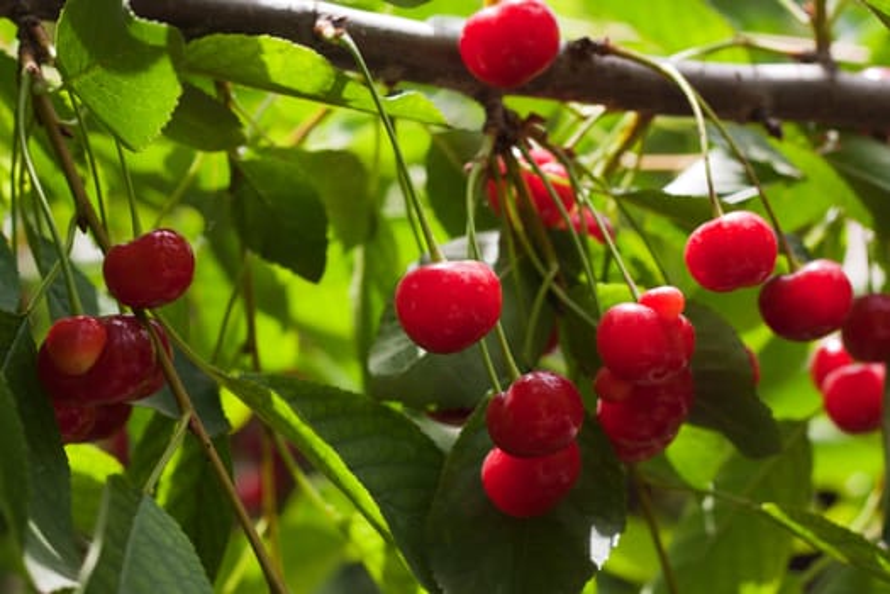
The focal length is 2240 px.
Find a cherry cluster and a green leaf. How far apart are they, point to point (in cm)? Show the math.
Cherry cluster: pixel (114, 341), depth ≈ 41.7 cm
Green leaf: pixel (295, 75), depth ≈ 44.8 cm
Difference across the image ≈ 6.1 cm
Depth difference = 44.8 - 41.7 = 3.1 cm
Distance = √(difference across the image² + depth difference²) = √(6.1² + 3.1²) = 6.8 cm
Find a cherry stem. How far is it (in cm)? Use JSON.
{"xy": [43, 196], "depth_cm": 43.0}
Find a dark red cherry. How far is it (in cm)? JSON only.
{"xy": [448, 304], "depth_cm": 42.8}
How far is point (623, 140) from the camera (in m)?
0.568
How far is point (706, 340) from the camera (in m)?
0.493
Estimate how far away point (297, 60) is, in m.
0.445
